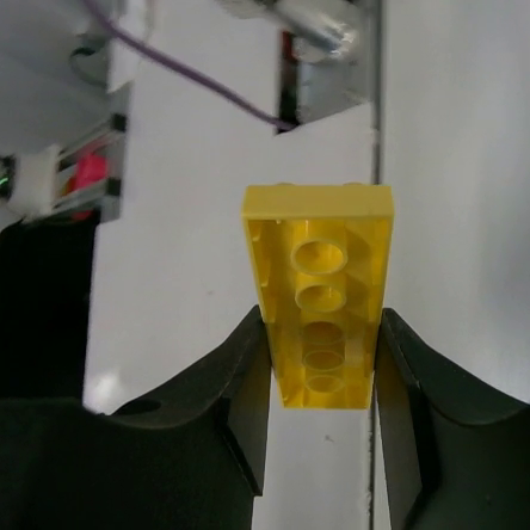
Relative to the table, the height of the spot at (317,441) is 0.0 inches.
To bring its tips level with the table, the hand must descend 7.7 inches.
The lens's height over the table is 12.0 inches.
